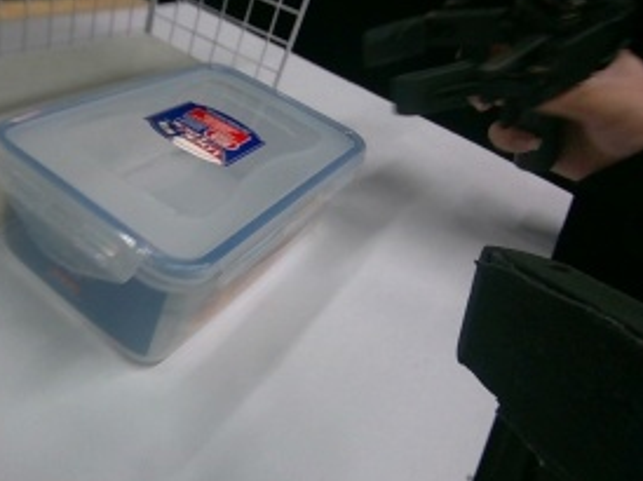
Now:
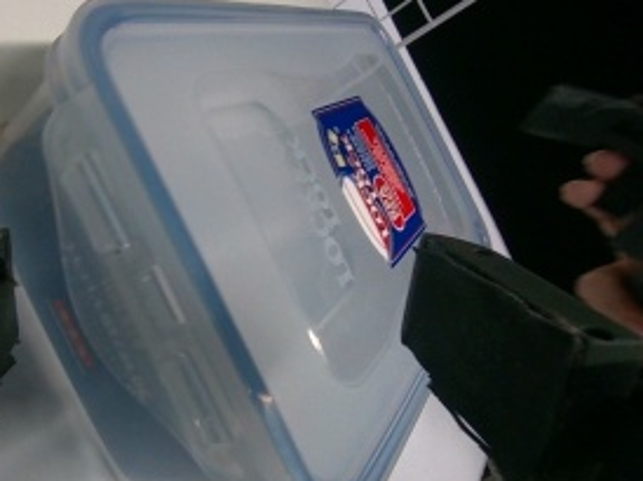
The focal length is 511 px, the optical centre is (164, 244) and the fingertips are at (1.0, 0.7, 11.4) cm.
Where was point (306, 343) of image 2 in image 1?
[157, 207]
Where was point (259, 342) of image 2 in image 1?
[117, 209]
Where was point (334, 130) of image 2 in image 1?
[165, 120]
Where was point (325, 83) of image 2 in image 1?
[156, 105]
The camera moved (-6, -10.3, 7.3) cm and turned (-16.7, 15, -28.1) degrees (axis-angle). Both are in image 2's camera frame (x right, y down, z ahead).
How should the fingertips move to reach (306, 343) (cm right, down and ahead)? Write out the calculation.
Match in image 1: (157, 207)
Lens distortion: small
Corrected for the turn = (157, 207) rotated by (16.7, -15, 28.1) degrees = (79, 18)
Disparity in y = 18 - 343 = -325 px
Pixels from centre = 18 - 244 = -226 px
Depth = (focal length * move down - pixels from centre * move ahead) / disparity = (511 * (-10.3) - (-226) * 7.3) / (-325) = (-5263.3 - (-1649.8)) / (-325) = -3613.5 / (-325) = 11.1 cm
Right of the camera = (x - centre x) * depth / focal length = (306 - 164) * 11.1 / 511 = 3.1 cm
Down from the camera = (y - centre y) * depth / focal length = (343 - 244) * 11.1 / 511 = 2.2 cm
From the fingertips = (right, down, depth) - fingertips = (3.1, 2.2, 11.1) - (1.0, 0.7, 11.4) = (2.1, 1.5, -0.3) cm
Between the fingers? maybe
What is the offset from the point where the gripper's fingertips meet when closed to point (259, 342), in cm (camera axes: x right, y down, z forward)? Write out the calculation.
Match in image 1: (117, 209)
Lens distortion: small
Corrected for the turn = (117, 209) rotated by (16.7, -15, 28.1) degrees = (37, -6)
Disparity in y = -6 - 342 = -348 px
Pixels from centre = -6 - 244 = -250 px
Depth = (focal length * move down - pixels from centre * move ahead) / disparity = (511 * (-10.3) - (-250) * 7.3) / (-348) = (-5263.3 - (-1825)) / (-348) = -3438.3 / (-348) = 9.9 cm
Right of the camera = (x - centre x) * depth / focal length = (259 - 164) * 9.9 / 511 = 1.8 cm
Down from the camera = (y - centre y) * depth / focal length = (342 - 244) * 9.9 / 511 = 1.9 cm
From the fingertips = (right, down, depth) - fingertips = (1.8, 1.9, 9.9) - (1.0, 0.7, 11.4) = (0.8, 1.2, -1.5) cm
Between the fingers? yes
